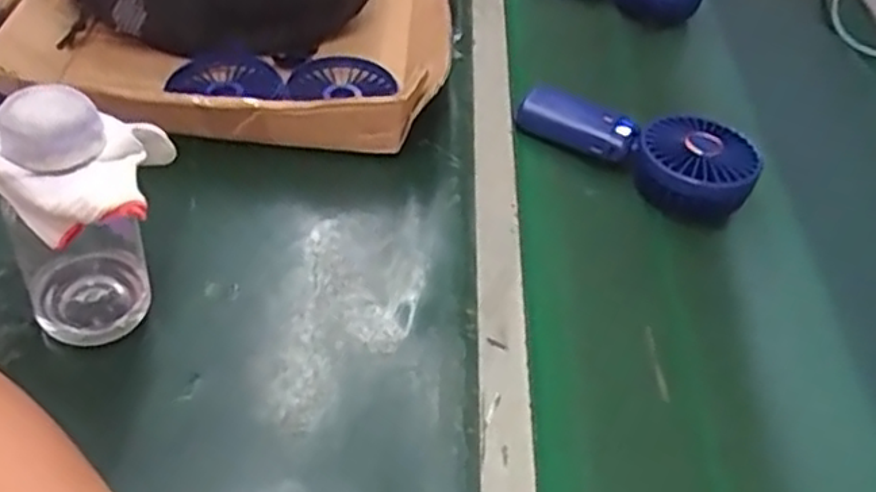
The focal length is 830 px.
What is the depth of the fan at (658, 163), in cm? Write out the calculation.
Edge pixels: (526, 95), (750, 194)
True size ≈ 19.3 cm
Size in the image = √((750 - 526)² + (194 - 95)²) = 245 px
Distance from the camera = focal length · true size / size in the image = 830 · 19.3 / 245 = 65.4 cm
